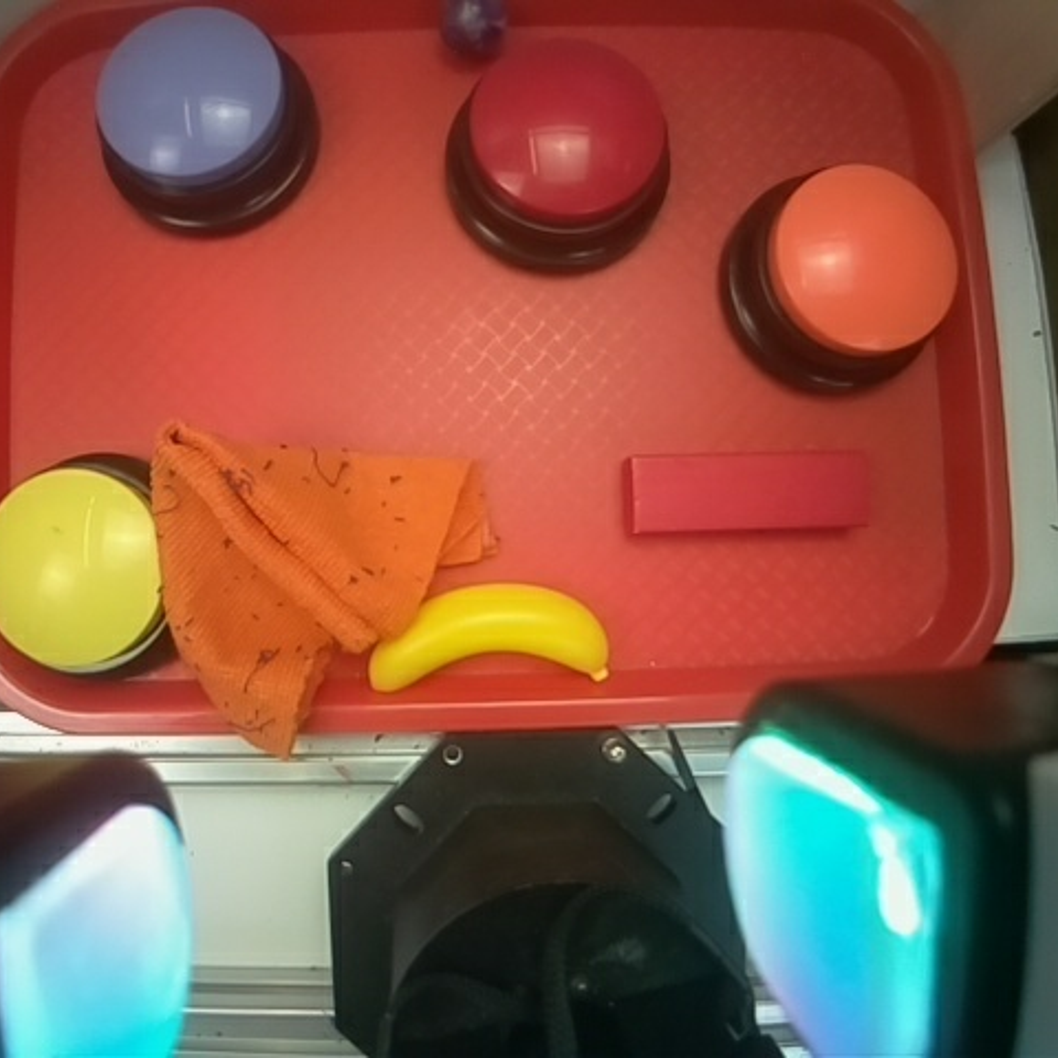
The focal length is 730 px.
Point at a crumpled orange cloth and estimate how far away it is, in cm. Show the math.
Location: (305, 552)
Opposite edges: (290, 750), (329, 452)
Size in pixels = √((329 - 290)² + (750 - 452)²) = 301 px
True size ≈ 10.8 cm
Distance from the camera = focal length × true size / size in pixels = 730 × 10.8 / 301 = 26.2 cm
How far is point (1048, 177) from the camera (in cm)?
28.8
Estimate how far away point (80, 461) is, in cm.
25.9
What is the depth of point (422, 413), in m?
0.285
